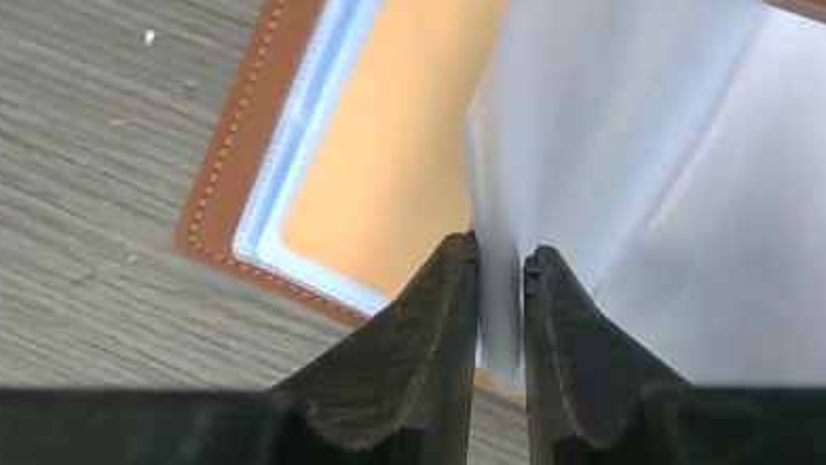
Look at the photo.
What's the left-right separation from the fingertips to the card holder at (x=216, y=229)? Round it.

left by 6 cm

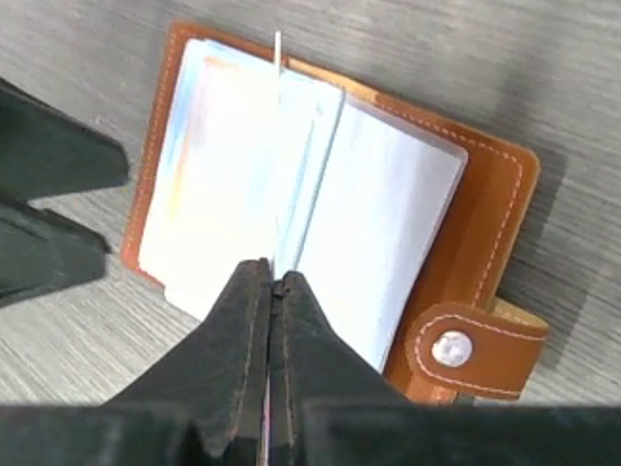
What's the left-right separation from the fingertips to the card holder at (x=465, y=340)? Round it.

right by 5 cm

